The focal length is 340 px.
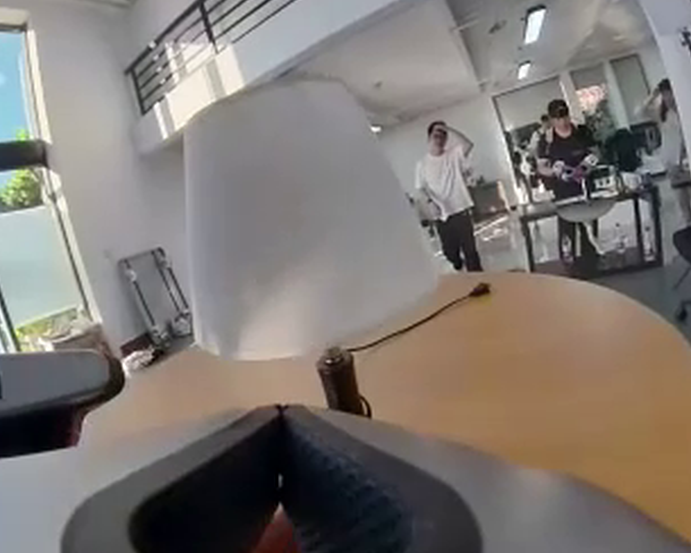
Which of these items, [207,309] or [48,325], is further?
[48,325]

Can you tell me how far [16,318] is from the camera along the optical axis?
2499 mm

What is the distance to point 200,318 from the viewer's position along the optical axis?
232 millimetres

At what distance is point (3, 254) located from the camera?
2411 mm

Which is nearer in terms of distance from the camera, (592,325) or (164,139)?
(592,325)

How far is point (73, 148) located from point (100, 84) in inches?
38.34

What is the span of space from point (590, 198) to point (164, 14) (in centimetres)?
467.0

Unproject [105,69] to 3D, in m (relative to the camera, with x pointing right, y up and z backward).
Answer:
(-2.960, 2.600, -3.161)

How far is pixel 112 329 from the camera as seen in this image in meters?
3.21

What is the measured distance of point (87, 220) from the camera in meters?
3.02

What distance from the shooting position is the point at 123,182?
134.00 inches

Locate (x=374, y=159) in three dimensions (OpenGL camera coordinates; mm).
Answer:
(23, 85, -242)

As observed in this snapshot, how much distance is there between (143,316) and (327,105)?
401.0cm

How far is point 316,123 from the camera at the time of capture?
0.706ft

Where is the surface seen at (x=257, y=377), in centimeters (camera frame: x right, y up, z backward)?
(-16.4, -19.5, -62.8)

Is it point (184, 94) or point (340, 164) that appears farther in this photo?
point (184, 94)

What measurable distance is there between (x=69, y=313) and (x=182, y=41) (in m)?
3.34

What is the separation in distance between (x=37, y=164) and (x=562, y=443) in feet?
14.41

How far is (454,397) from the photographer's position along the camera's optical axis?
43.3 cm

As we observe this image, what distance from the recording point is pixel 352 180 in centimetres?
22.2

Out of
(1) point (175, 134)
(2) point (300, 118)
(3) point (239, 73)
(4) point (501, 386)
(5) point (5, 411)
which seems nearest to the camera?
(5) point (5, 411)

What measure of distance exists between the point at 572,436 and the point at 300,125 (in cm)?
37.8

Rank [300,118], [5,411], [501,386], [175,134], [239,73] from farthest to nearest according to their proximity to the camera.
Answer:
1. [175,134]
2. [239,73]
3. [501,386]
4. [300,118]
5. [5,411]
